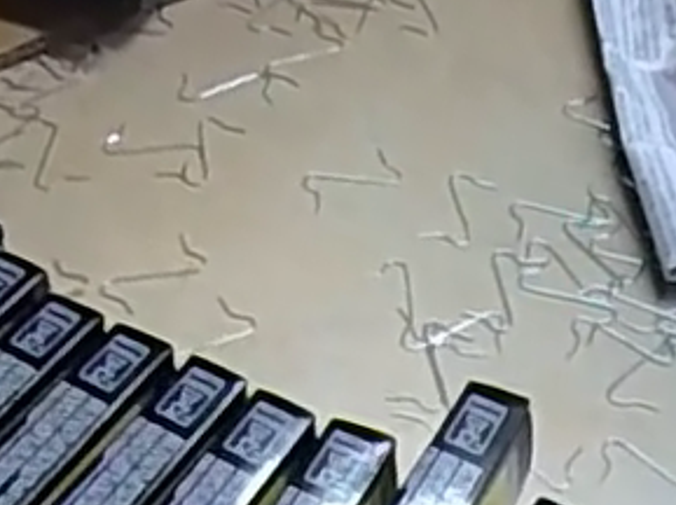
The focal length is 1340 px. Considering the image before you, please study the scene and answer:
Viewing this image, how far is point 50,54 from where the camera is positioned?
0.521 meters

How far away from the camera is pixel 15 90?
19.99 inches

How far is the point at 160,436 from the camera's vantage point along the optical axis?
0.341 m

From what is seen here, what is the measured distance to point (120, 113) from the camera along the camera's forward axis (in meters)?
0.502

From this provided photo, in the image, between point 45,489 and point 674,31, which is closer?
point 45,489

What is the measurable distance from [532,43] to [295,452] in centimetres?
25.4

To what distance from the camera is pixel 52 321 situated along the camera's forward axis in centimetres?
36.6

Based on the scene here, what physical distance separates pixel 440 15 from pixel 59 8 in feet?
0.496

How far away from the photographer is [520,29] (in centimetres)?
54.1

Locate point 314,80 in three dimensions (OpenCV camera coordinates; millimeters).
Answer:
(-9, -67, 518)

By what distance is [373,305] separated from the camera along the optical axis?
0.440 meters

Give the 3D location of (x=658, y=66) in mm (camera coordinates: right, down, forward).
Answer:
(125, -73, 512)

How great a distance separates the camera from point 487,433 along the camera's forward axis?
343 mm

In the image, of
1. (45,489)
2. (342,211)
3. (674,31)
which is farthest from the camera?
(674,31)

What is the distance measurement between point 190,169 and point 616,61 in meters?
0.167

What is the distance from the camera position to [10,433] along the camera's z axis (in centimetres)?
34.2

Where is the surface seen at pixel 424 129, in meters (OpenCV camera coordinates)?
(0.032, -0.046, 0.499)

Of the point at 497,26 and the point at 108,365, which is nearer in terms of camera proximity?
the point at 108,365

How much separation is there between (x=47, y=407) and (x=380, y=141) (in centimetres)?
19.0

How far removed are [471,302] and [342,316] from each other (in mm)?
43

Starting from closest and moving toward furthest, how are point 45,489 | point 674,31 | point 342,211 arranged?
point 45,489
point 342,211
point 674,31

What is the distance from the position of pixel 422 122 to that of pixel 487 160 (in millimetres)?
31

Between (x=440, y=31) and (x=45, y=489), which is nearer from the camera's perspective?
(x=45, y=489)
